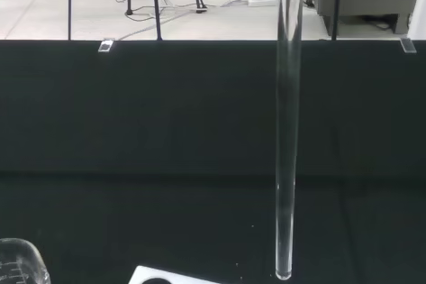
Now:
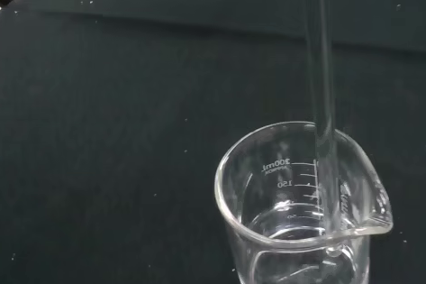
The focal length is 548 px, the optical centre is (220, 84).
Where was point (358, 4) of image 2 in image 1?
[73, 142]
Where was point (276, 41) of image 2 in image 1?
[13, 177]
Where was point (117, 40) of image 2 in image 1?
out of view
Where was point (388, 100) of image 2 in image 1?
[87, 209]
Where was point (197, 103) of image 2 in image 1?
out of view
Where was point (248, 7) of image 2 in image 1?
out of view
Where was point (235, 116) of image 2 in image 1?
out of view
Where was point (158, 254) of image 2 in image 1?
out of view
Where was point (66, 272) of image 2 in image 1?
out of view
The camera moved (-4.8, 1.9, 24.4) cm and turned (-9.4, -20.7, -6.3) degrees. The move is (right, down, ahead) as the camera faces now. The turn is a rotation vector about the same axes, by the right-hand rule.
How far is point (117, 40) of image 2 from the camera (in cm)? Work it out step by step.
Match in image 1: out of view, so can't triangulate
Estimated depth ≈ 50.3 cm
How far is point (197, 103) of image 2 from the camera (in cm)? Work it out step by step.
Match in image 1: out of view, so can't triangulate
Estimated depth ≈ 42.3 cm
